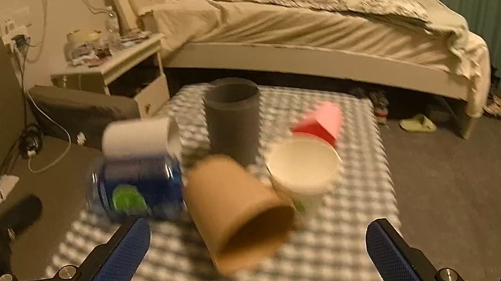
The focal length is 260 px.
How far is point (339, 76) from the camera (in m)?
1.20
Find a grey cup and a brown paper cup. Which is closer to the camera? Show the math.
Grey cup: pixel (232, 117), depth ~ 29.4 cm
Brown paper cup: pixel (243, 214), depth ~ 18.9 cm
Depths: 18.9 < 29.4
Closer to the camera: brown paper cup
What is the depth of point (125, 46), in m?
1.00
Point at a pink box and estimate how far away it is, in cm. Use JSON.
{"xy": [321, 121], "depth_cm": 32.2}
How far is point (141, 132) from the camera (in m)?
0.30
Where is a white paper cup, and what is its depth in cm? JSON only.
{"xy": [304, 172], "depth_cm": 24.5}
